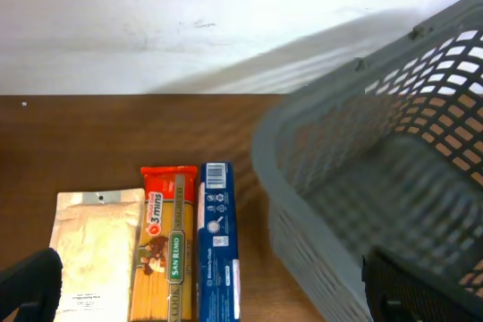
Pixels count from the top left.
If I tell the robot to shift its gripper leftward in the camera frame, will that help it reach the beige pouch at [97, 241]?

yes

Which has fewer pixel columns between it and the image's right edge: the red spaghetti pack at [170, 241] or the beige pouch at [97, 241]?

the red spaghetti pack

